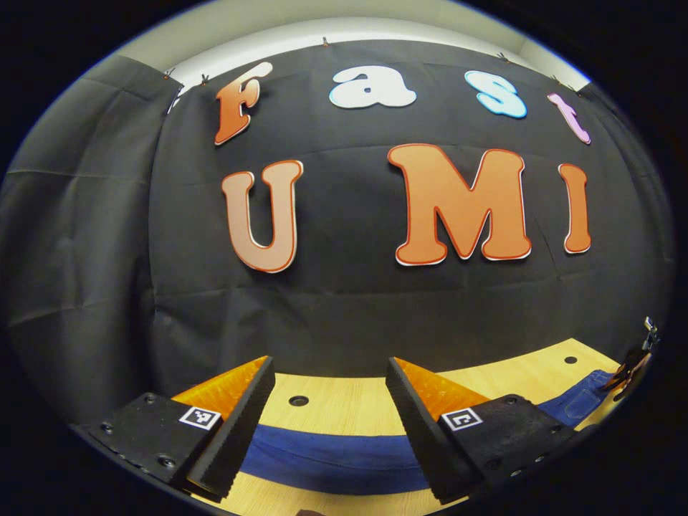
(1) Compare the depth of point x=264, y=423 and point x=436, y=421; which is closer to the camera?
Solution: point x=436, y=421
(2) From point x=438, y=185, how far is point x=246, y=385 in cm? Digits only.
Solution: 52.9
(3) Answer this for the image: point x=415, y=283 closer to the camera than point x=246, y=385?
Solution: No
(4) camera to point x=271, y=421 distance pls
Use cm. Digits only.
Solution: 42.3
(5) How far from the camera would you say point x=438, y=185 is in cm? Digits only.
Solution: 46.8
